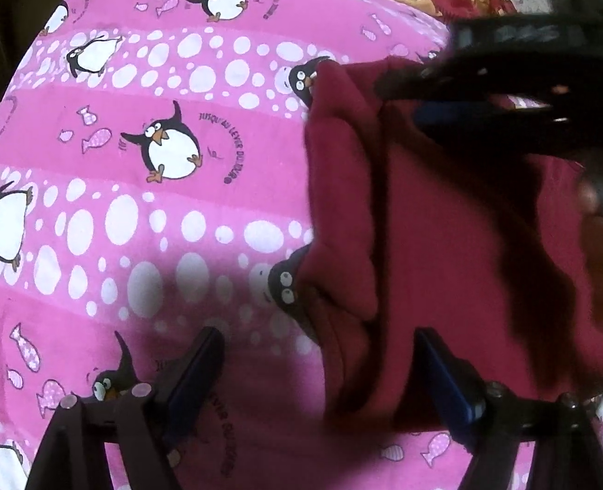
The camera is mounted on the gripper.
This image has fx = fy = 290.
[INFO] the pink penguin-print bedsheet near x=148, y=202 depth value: 128 millimeters
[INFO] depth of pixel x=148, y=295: 113 millimeters
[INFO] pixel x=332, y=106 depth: 148 millimeters
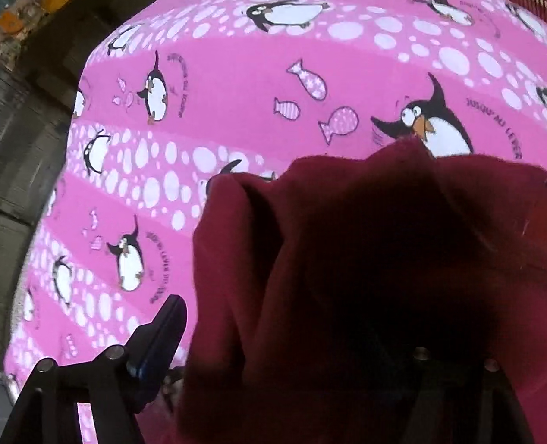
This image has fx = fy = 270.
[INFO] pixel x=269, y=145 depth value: 137 millimeters
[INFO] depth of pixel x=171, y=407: 147 millimeters
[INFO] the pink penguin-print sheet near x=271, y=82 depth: 126 millimeters
